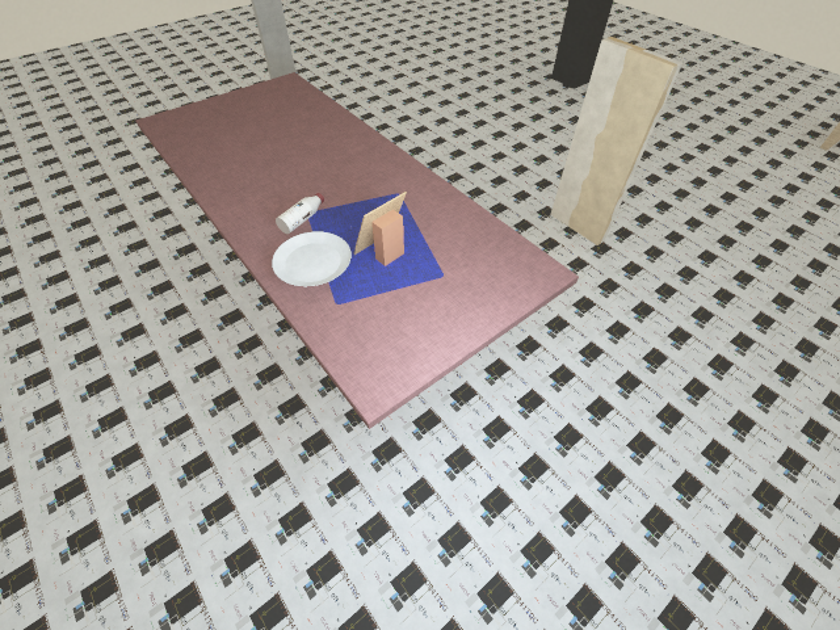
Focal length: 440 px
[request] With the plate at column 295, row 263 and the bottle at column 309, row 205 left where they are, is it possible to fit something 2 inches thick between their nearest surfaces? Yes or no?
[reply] No
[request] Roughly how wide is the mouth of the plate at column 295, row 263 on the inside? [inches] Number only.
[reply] 8
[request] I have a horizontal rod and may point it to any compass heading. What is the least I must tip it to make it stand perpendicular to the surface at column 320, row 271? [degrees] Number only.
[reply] 89
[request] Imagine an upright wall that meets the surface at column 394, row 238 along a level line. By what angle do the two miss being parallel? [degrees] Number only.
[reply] 0
